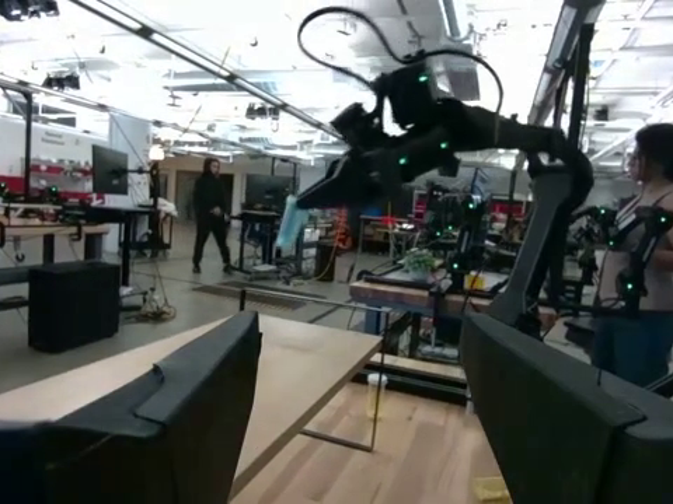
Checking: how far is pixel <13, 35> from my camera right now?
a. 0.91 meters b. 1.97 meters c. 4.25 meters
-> c.
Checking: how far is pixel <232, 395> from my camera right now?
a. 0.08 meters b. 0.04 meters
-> a.
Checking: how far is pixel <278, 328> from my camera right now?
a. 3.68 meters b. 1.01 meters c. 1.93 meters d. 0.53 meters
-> d.
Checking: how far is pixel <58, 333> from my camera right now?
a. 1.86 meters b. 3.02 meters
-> b.
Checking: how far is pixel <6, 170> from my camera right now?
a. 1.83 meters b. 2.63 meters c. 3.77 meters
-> c.
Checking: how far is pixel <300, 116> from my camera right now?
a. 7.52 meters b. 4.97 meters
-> b.
